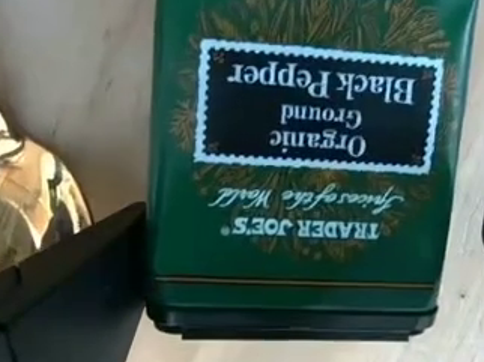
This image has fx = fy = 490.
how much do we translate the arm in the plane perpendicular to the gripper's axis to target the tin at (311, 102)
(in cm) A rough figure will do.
1 centimeter to the left, then 3 centimeters up
